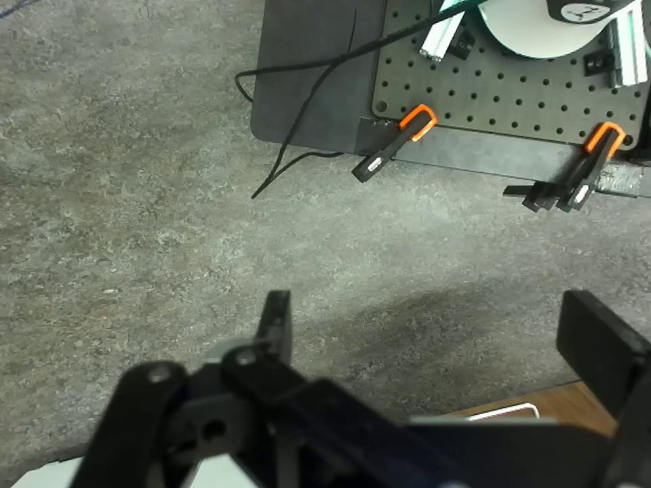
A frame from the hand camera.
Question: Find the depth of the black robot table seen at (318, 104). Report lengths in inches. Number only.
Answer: 23.4

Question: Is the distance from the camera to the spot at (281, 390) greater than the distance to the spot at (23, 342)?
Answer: No.

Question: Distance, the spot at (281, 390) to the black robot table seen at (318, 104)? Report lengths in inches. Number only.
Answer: 20.9

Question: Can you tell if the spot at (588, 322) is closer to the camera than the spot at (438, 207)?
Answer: Yes.

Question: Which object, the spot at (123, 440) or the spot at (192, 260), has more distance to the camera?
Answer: spot at (192, 260)

